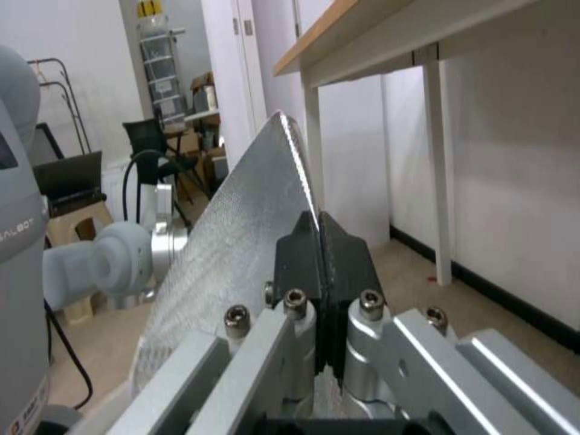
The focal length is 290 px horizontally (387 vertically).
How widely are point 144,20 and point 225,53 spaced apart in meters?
2.726

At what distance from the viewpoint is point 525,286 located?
918mm

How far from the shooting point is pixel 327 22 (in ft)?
1.481

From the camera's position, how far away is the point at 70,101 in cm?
261.9

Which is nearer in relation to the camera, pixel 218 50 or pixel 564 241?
pixel 564 241

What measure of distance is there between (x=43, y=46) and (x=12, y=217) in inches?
124.77

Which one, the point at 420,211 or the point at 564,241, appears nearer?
the point at 564,241

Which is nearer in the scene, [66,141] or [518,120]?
[518,120]

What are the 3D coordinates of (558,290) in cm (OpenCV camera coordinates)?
(75.1, 14.9, 82.5)

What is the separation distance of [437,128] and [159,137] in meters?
2.130

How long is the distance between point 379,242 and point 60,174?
61.77 inches

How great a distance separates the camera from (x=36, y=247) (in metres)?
0.285

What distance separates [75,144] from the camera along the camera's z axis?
2.703 meters

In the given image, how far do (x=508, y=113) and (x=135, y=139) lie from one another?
2.340 metres

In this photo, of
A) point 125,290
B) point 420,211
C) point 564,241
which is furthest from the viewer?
point 420,211

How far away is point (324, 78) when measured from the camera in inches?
28.61

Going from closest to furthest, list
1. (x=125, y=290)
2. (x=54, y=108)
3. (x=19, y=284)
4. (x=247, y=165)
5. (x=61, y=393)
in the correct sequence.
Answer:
1. (x=247, y=165)
2. (x=19, y=284)
3. (x=125, y=290)
4. (x=61, y=393)
5. (x=54, y=108)

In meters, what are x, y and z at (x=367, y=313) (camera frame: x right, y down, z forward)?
(0.022, 0.021, 0.088)

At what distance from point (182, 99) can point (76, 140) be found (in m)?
1.230

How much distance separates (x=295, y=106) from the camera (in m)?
1.296

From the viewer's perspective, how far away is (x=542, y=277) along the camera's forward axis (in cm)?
85.9

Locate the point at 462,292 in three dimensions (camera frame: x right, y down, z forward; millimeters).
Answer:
(648, 208, 1115)

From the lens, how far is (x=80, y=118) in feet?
8.814
